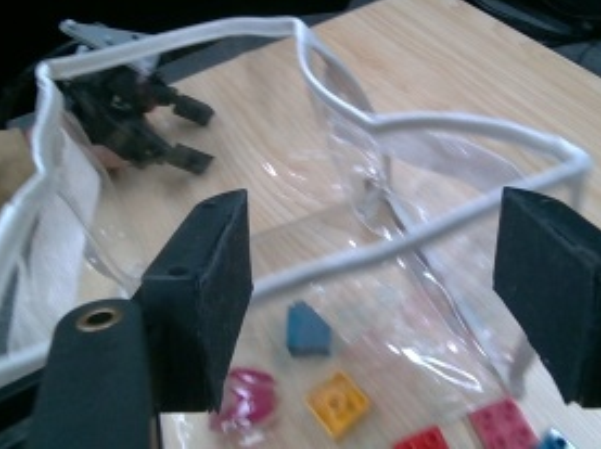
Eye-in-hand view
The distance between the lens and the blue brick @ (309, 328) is 0.32 metres.
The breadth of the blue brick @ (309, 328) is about 0.03 metres.
